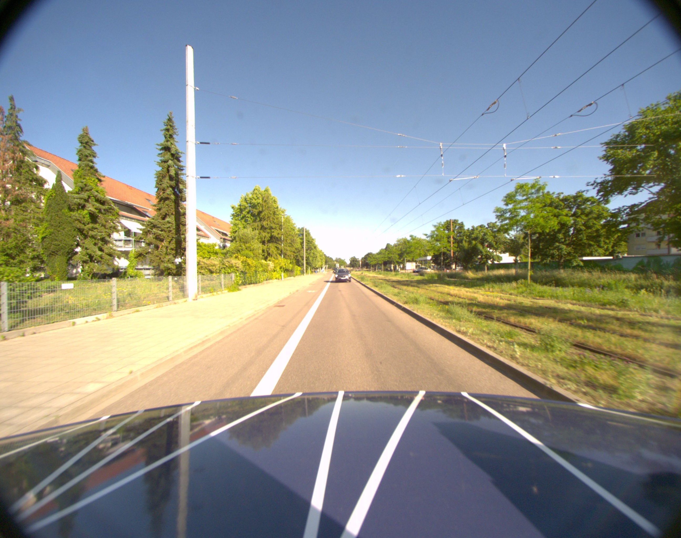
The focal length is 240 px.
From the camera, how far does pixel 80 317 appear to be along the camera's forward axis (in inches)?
286

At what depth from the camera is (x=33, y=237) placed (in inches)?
555

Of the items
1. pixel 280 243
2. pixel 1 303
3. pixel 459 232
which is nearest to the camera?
pixel 1 303

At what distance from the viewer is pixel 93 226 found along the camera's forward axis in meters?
15.5

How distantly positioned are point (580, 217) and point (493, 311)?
26.9 m

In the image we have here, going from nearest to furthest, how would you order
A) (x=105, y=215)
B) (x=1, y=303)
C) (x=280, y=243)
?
(x=1, y=303)
(x=105, y=215)
(x=280, y=243)

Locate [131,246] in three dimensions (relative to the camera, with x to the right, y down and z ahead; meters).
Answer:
(-22.05, -2.68, 25.08)

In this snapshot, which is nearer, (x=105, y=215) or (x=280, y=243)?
(x=105, y=215)

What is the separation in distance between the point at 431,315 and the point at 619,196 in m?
16.3

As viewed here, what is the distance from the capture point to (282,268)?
99.0ft

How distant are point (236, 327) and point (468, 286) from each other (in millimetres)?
16077

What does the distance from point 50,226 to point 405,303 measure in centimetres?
1982

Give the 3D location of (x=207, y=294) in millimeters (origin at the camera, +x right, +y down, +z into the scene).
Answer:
(-7635, 1274, 13548)

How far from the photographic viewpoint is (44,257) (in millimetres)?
13773

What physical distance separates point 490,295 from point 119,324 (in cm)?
1600

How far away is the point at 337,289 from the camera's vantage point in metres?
19.6

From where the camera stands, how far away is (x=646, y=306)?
319 inches

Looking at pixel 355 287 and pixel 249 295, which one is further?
pixel 355 287

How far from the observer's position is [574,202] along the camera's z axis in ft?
89.1

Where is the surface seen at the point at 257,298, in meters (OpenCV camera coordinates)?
(-4.79, 1.50, 13.61)

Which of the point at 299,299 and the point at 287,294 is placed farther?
the point at 287,294

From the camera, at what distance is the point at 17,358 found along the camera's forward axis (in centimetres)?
446

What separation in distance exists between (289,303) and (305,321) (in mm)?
4631
